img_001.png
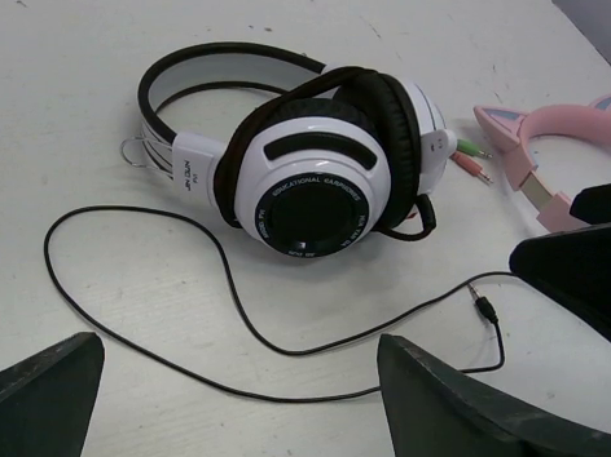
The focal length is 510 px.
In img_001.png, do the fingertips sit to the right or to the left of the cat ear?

left

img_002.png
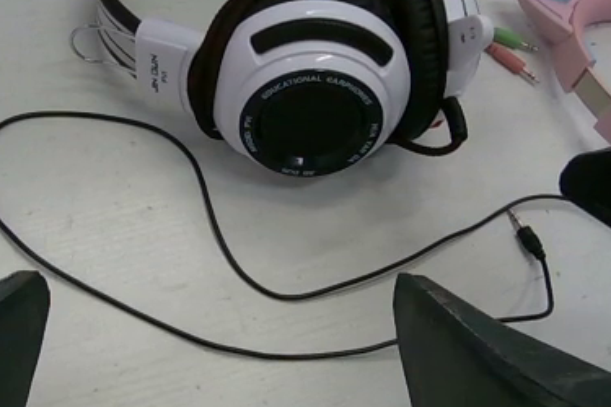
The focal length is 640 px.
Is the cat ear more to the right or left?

right

